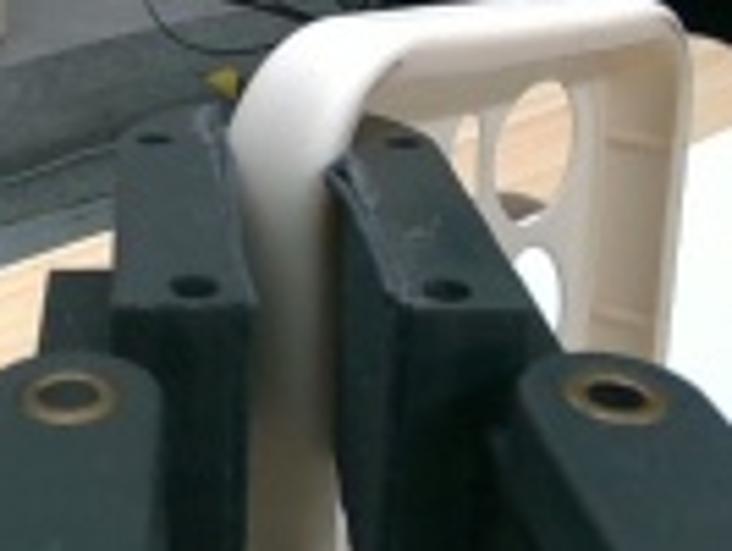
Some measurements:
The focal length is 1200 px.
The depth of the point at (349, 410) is 3.7 inches.
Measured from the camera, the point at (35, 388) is 2.8 inches away.
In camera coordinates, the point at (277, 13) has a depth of 77.6 inches.
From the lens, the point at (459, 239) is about 3.5 inches away.
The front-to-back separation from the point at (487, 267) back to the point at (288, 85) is 0.9 inches.
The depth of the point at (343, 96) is 4.1 inches.
